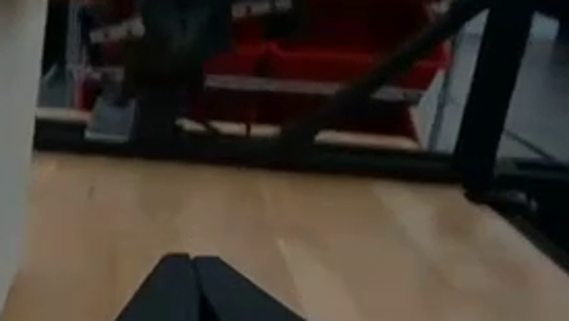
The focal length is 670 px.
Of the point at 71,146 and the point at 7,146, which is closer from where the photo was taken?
the point at 7,146

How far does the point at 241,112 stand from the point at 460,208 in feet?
4.772

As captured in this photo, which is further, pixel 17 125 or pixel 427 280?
pixel 427 280

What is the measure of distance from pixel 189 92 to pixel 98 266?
30.1 cm

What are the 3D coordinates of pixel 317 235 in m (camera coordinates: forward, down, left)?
(0.616, 0.067, -0.027)

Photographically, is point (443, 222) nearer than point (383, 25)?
Yes

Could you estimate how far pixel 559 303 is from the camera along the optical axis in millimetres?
572

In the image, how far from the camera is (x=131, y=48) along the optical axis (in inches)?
22.55

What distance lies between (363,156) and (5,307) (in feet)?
1.618

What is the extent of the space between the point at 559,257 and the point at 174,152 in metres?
0.390

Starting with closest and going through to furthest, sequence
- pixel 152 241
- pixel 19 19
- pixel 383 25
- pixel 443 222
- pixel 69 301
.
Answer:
pixel 19 19 → pixel 69 301 → pixel 152 241 → pixel 443 222 → pixel 383 25

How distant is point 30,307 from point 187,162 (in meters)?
0.347

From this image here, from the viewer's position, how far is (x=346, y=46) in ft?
7.289

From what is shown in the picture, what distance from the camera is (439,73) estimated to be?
2.245 metres

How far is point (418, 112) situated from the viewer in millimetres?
2305

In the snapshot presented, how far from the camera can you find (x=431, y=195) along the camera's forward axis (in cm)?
77.3

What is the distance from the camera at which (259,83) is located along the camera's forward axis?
2093mm

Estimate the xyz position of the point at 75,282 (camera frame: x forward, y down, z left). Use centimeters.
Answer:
(46.1, 8.8, 14.9)

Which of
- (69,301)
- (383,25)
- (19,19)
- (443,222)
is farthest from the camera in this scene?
(383,25)

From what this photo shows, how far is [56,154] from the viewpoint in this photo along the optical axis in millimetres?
712

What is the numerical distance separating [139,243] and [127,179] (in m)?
0.151

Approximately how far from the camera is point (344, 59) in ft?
6.948

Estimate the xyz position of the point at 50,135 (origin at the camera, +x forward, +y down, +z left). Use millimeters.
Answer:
(736, -29, 267)
